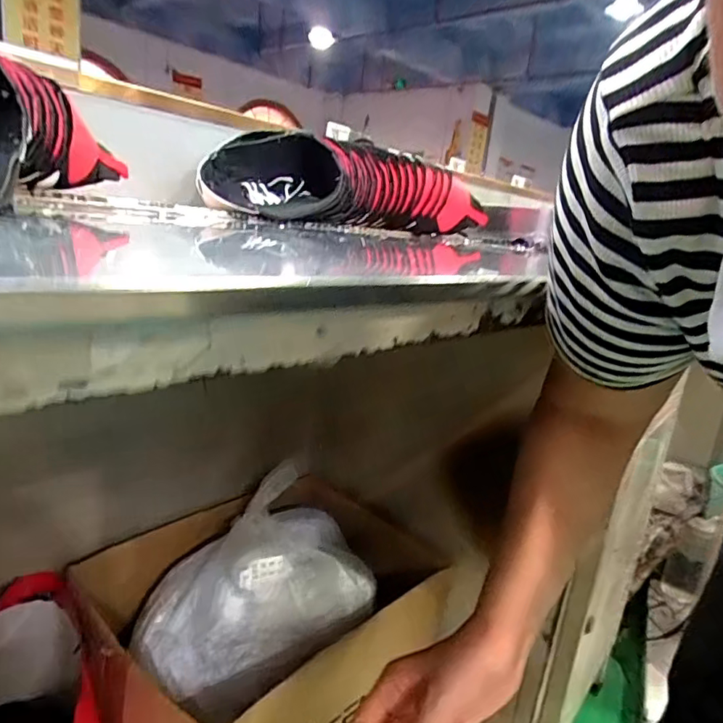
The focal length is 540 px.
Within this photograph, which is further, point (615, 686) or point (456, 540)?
point (615, 686)

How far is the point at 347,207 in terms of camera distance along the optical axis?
0.909m

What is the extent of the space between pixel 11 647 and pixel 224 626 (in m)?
0.264

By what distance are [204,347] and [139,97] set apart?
0.827 meters

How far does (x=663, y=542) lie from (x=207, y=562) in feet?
4.231

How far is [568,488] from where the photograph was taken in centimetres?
39.8

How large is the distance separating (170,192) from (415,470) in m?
0.599

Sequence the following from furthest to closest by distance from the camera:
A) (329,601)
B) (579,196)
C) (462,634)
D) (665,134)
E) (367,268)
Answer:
(367,268), (329,601), (462,634), (579,196), (665,134)

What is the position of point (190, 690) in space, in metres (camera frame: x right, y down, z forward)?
(-0.190, 0.367, 0.598)

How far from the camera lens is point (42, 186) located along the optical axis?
58.7 cm

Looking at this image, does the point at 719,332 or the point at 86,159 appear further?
the point at 86,159

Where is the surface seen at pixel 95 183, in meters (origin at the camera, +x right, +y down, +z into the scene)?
(-0.332, -0.222, 0.669)

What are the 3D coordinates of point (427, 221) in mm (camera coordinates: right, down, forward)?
(124, -264, 1013)

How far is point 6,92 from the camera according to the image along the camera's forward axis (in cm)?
43.2

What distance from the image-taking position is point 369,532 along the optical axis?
2.898 feet

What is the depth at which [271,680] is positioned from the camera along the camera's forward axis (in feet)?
2.101

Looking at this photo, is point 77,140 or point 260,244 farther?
point 260,244

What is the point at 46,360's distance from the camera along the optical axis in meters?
0.155

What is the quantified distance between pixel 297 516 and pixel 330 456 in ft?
0.444

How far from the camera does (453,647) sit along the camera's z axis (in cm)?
37.3

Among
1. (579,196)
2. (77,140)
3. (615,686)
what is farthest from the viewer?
(615,686)

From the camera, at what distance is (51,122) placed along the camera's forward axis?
1.870ft

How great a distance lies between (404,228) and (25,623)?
827mm
